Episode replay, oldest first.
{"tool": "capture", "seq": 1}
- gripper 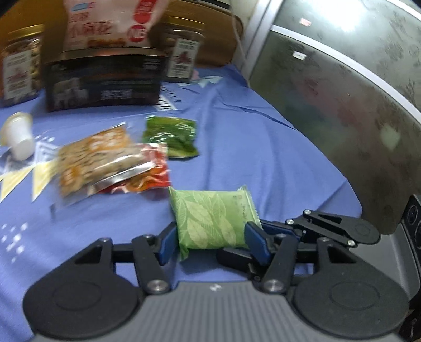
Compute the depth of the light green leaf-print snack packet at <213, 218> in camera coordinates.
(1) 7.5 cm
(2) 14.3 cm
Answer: 2
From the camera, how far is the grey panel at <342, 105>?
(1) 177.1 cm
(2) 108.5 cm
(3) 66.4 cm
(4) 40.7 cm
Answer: 4
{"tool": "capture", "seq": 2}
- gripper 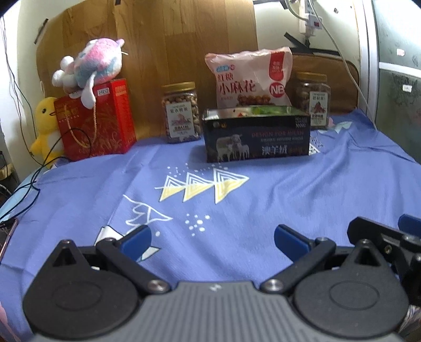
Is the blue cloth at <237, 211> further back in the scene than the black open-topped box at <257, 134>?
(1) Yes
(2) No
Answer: 2
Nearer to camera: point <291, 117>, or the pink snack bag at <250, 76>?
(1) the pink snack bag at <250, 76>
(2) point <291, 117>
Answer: 2
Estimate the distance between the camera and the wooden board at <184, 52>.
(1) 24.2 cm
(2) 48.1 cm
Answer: 2
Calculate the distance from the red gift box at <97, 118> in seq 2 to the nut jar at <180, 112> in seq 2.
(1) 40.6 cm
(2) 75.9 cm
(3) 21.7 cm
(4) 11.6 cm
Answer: 3
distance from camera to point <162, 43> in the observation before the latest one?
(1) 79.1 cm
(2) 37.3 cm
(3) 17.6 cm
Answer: 2
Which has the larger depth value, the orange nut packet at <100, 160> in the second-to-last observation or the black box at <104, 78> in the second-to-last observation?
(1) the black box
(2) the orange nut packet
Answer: 1
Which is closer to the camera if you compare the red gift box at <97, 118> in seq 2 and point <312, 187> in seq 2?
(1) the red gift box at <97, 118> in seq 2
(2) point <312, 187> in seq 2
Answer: 2
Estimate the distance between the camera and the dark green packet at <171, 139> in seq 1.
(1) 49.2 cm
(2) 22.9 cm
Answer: 2
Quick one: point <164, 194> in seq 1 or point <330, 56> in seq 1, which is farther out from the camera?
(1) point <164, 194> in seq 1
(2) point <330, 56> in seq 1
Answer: 2
